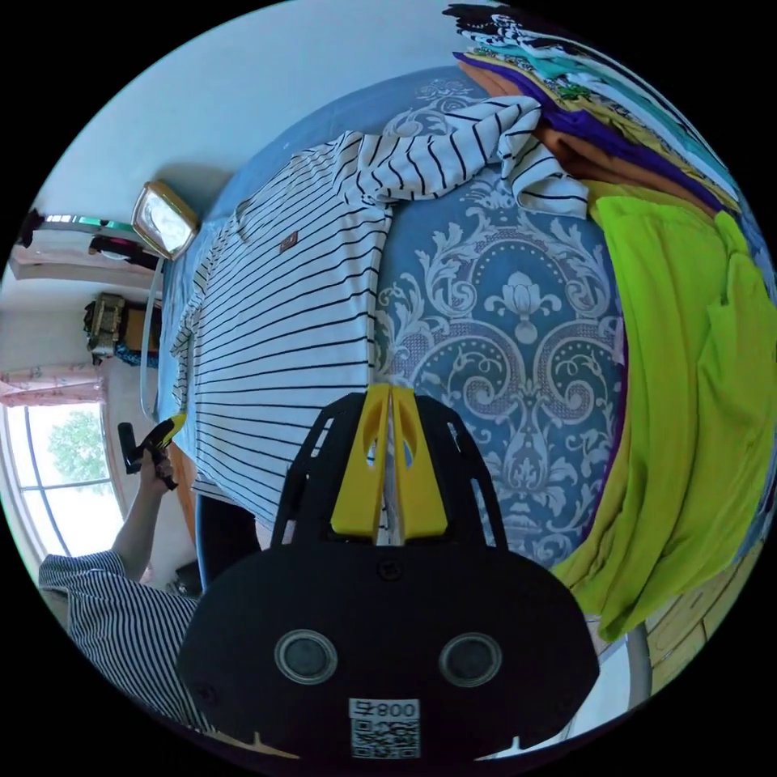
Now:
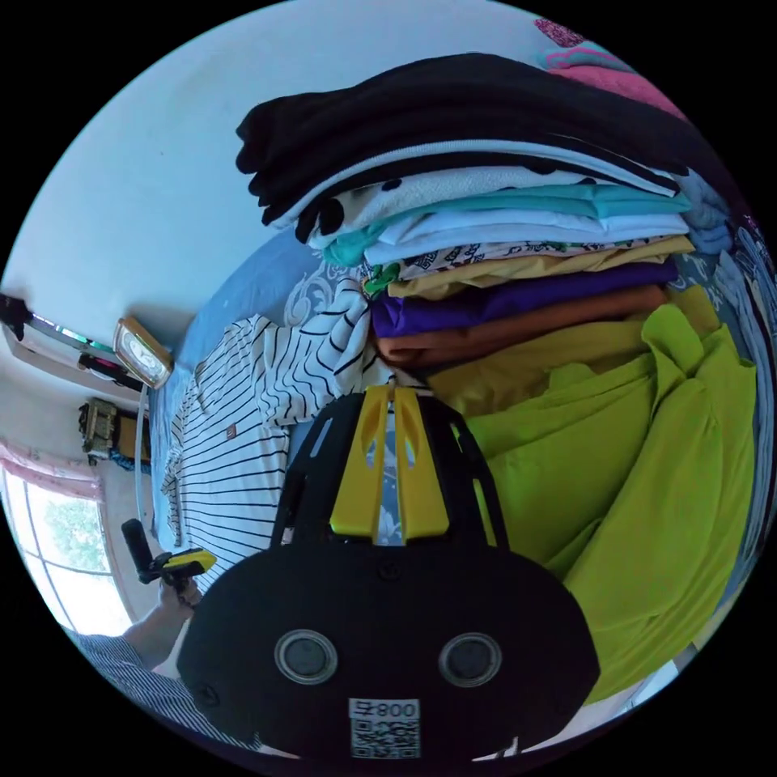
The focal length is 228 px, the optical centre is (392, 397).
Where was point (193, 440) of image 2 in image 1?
[224, 279]
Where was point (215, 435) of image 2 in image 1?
[261, 256]
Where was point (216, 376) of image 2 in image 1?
[271, 201]
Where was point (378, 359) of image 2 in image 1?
[542, 145]
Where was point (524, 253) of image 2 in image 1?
out of view
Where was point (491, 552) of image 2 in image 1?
on the gripper
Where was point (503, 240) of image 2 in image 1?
out of view
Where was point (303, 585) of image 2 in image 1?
on the gripper
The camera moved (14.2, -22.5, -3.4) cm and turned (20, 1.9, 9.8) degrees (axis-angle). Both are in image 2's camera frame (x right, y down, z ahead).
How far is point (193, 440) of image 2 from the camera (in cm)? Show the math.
In image 1: (224, 279)
Lens distortion: too large to triangulate
Depth ~ 61.9 cm
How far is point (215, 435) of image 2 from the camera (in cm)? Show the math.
In image 1: (261, 256)
Lens distortion: too large to triangulate
Depth ~ 53.6 cm
